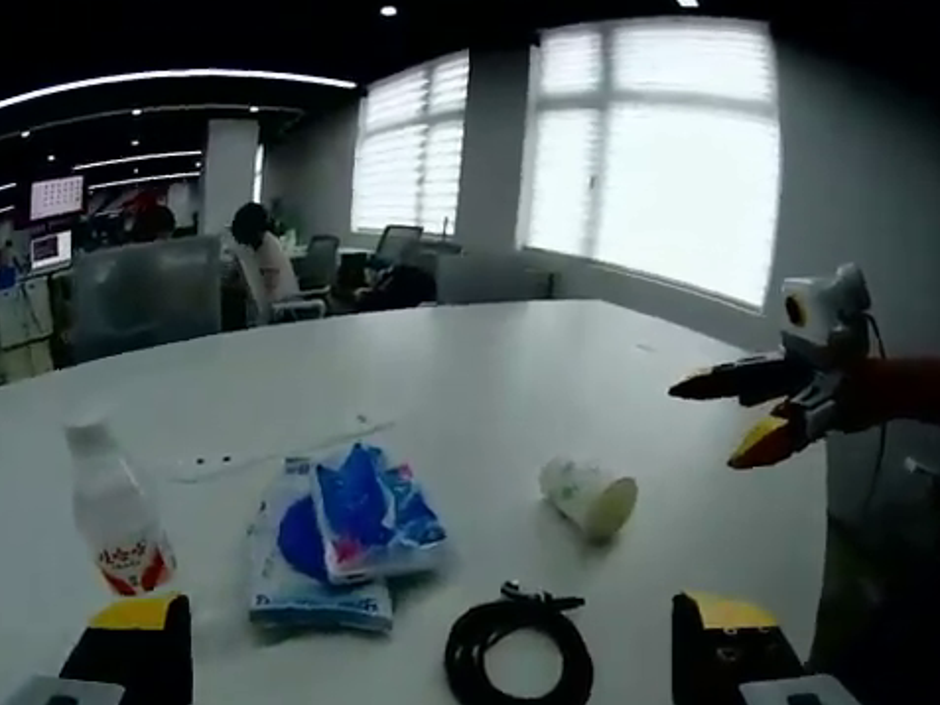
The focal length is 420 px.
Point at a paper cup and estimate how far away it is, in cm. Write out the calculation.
Position in the image: (594, 497)
Edge pixels: (566, 515), (608, 470)
Span in the image = √((608 − 566)² + (515 − 470)²) = 62 px
True span ≈ 5.9 cm
Depth = focal length × true span ÷ span in the image = 420 × 5.9 ÷ 62 = 40.0 cm
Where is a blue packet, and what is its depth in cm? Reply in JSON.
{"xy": [379, 524], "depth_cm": 33.2}
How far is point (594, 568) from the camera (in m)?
0.339
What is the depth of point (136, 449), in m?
0.440
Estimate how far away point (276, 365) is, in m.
0.723
